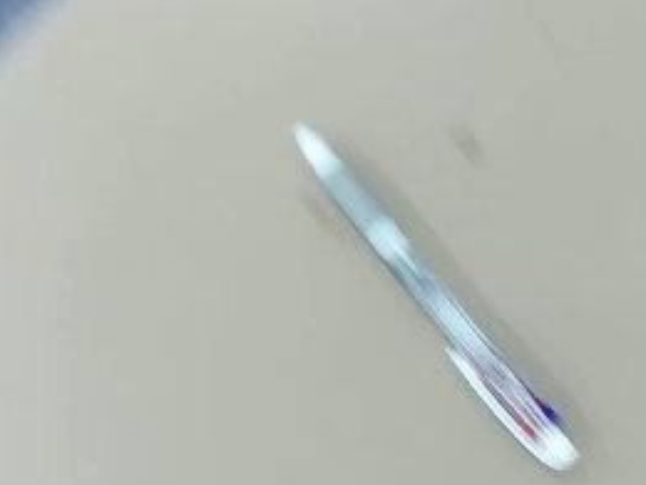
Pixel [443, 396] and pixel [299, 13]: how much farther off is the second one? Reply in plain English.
Around 5.9 cm, I think.
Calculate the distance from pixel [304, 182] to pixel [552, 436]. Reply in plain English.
It's about 12.7 cm.
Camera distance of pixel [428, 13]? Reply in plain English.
32.6 cm or so.
